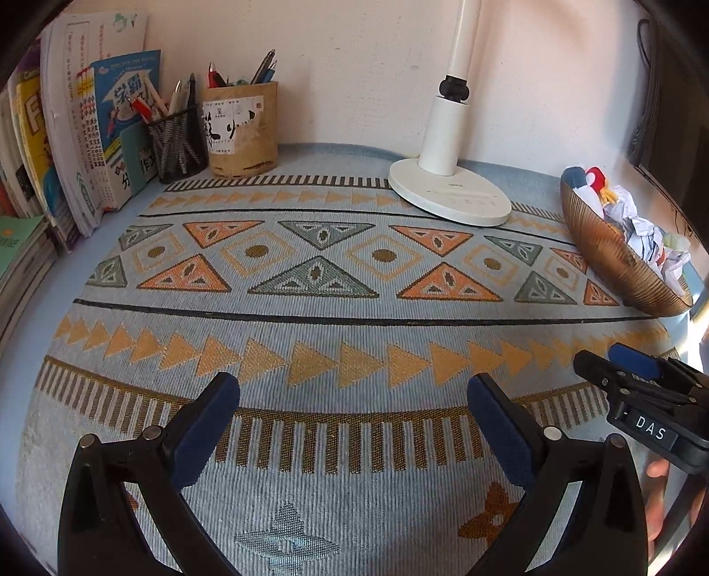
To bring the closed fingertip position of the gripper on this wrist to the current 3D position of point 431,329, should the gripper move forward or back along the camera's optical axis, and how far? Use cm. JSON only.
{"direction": "forward", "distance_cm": 3.6}

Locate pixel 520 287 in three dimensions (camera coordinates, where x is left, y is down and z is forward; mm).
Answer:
(-145, -7, 203)

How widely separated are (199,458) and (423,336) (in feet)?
0.45

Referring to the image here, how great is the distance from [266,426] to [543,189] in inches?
20.69

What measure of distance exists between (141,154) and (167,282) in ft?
0.87

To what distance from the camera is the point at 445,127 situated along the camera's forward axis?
0.869ft

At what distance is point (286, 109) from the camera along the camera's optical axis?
0.31m

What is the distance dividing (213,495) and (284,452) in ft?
0.14

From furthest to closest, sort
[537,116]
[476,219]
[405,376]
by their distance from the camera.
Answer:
[537,116]
[476,219]
[405,376]

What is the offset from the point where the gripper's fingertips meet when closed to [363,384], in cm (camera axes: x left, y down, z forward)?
(-0.7, 1.2, 0.7)

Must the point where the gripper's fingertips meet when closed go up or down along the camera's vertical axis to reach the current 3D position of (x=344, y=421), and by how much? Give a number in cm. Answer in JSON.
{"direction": "down", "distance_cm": 2.7}

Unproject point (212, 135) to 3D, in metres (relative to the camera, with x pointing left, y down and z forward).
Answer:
(0.166, -0.191, 0.254)

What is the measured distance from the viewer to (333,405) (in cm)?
12.9

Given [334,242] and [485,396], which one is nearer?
[485,396]

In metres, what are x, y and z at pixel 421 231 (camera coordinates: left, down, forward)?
(-0.065, -0.060, 0.242)

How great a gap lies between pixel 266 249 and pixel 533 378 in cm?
21.7

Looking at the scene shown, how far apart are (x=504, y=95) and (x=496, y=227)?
0.24 metres

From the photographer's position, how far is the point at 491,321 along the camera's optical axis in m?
0.17

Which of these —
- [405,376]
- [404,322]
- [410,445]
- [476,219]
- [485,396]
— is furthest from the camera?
[476,219]

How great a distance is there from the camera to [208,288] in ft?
0.57

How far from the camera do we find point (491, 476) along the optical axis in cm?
10.3

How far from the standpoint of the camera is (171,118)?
0.773 feet

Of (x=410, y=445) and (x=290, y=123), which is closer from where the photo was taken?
(x=410, y=445)

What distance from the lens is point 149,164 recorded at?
0.29 m

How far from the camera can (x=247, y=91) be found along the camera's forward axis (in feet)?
0.73

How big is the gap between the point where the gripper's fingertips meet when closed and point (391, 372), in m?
0.03

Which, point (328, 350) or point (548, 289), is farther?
point (548, 289)
